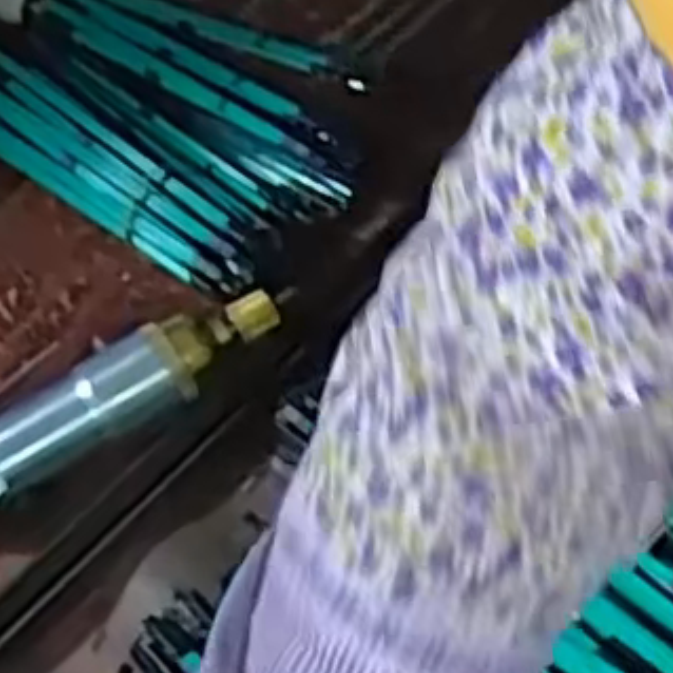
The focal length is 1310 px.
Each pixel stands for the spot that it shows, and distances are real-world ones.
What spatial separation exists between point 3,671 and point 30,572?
44mm

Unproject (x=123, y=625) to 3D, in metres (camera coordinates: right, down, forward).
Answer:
(-0.092, 0.125, 0.564)

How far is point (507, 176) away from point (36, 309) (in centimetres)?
41.9

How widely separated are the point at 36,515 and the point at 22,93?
233 millimetres

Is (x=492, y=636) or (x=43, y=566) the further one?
(x=43, y=566)

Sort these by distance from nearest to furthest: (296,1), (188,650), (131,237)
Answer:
(188,650)
(131,237)
(296,1)

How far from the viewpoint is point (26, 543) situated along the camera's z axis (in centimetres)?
58.3

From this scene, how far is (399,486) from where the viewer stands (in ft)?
1.094

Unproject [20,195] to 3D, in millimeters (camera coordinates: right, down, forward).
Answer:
(-171, -76, 728)

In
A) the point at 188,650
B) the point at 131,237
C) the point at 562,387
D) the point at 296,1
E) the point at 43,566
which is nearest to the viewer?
the point at 562,387

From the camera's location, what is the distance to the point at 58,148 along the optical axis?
2.219ft

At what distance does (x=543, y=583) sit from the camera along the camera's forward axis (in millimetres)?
340

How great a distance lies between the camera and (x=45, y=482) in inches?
23.32

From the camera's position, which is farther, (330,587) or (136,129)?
(136,129)

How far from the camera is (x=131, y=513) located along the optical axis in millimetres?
589

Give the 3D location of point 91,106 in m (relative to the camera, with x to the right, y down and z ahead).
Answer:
(-0.130, -0.122, 0.716)

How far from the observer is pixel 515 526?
13.17 inches

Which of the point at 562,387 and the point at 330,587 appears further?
the point at 330,587

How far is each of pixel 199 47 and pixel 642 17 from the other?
1.409ft

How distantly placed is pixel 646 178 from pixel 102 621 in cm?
37.7

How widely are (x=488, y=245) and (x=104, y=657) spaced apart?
328mm

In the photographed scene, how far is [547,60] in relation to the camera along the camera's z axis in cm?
30.6

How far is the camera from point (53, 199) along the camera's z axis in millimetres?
708
